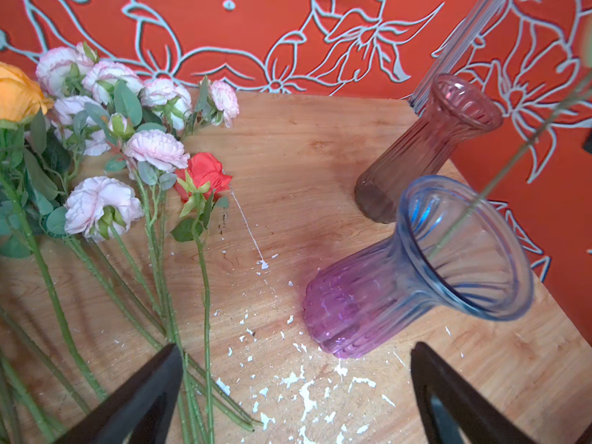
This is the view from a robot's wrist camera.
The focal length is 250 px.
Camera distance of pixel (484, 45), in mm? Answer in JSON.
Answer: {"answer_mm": 607}
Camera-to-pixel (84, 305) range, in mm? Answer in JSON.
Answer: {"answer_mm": 268}
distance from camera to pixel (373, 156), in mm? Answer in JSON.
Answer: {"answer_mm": 552}
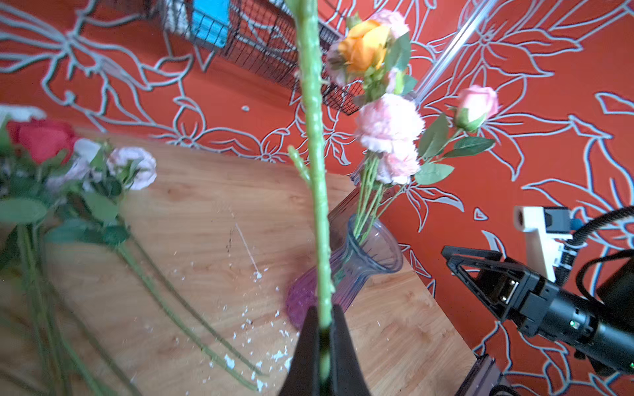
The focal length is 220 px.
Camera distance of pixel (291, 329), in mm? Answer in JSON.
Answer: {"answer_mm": 402}
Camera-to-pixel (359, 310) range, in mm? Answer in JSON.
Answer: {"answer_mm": 513}
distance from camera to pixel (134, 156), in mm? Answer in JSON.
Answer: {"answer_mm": 409}
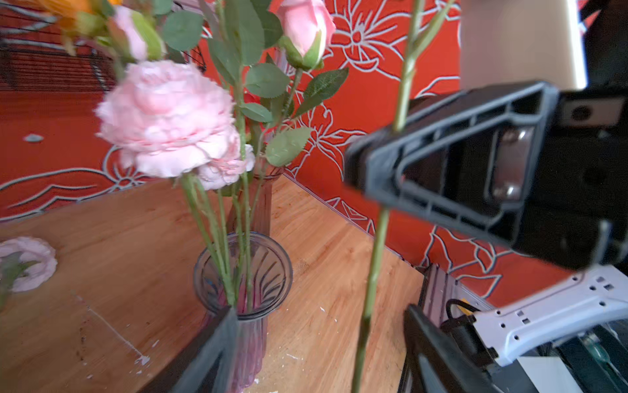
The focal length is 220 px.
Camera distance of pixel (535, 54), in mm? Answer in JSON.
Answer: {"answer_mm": 108}
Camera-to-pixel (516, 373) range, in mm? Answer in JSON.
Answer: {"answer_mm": 500}
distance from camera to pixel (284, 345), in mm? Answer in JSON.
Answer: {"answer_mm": 402}
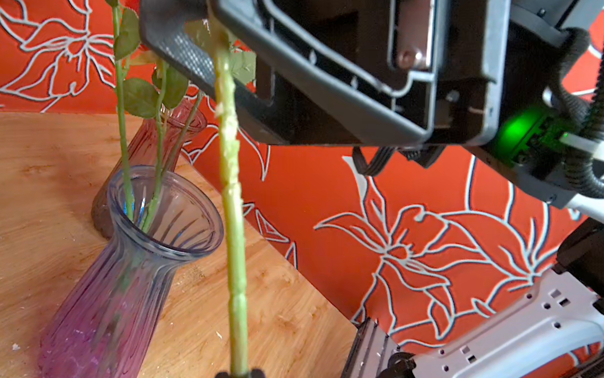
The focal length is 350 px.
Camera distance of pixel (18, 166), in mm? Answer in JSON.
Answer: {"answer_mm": 469}
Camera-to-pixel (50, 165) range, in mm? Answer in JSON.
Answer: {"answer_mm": 515}
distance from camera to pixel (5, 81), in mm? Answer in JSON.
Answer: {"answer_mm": 527}
